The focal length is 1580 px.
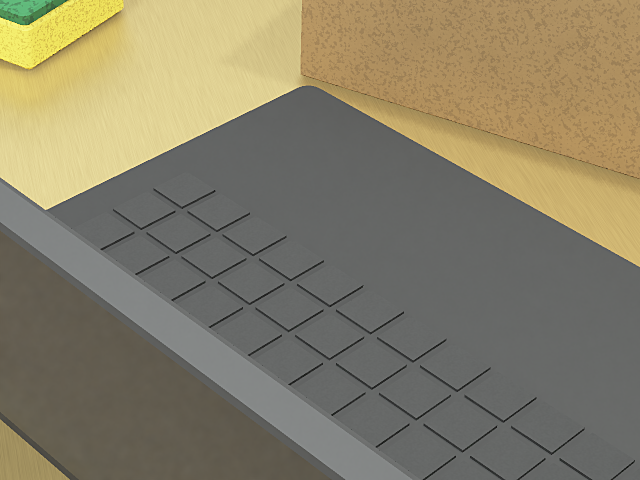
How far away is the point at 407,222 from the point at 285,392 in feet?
1.076

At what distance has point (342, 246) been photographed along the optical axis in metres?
0.557

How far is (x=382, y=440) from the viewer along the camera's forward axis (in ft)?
1.570

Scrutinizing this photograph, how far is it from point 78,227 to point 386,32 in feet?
0.519

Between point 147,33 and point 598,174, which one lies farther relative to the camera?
point 147,33

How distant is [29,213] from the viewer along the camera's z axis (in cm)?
28.1

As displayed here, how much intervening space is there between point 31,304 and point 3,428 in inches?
7.63

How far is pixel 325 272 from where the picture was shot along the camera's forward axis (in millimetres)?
544

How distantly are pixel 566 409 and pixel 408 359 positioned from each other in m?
0.053

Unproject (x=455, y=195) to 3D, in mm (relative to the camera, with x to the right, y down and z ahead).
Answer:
(50, -16, 584)

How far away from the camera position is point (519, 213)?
57.6 centimetres

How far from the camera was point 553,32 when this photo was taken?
600 millimetres

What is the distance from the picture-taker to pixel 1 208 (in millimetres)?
284

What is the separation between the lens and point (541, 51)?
0.607 metres

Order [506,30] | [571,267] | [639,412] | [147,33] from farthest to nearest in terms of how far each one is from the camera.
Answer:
[147,33] > [506,30] > [571,267] > [639,412]

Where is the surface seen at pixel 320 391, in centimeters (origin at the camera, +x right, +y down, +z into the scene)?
(0.0, 4.7, 49.5)

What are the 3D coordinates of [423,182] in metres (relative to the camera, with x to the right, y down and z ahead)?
(0.039, -0.021, 0.590)

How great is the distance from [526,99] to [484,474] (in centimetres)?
20.0

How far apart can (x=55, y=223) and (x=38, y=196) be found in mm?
324

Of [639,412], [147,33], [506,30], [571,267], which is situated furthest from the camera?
[147,33]

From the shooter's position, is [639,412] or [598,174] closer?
[639,412]

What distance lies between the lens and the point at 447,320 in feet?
1.727
